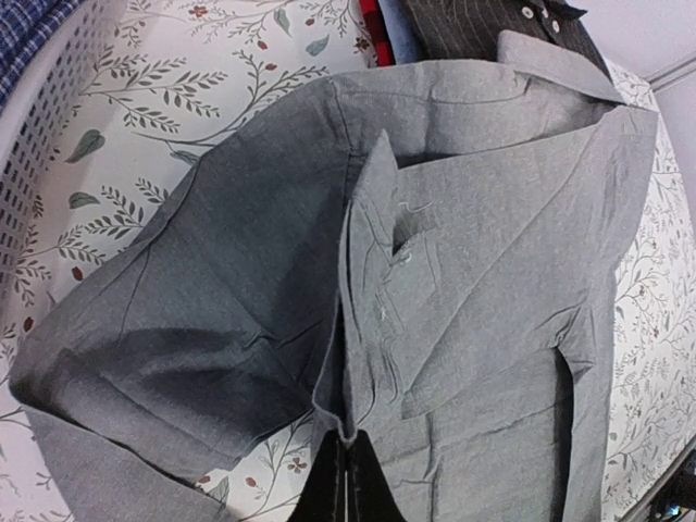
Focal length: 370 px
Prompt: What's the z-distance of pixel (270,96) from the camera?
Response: 0.252 m

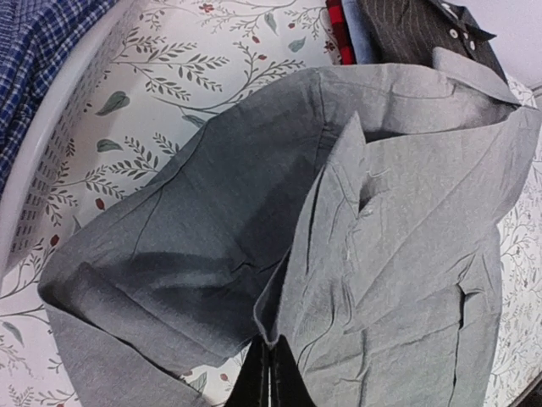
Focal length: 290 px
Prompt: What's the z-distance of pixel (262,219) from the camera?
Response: 0.235 m

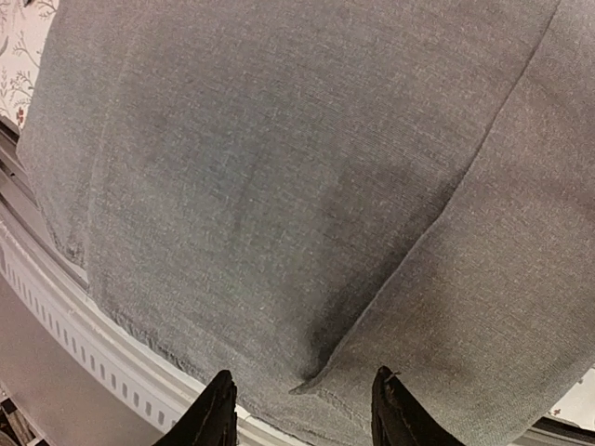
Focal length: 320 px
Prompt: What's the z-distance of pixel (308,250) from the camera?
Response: 0.112 m

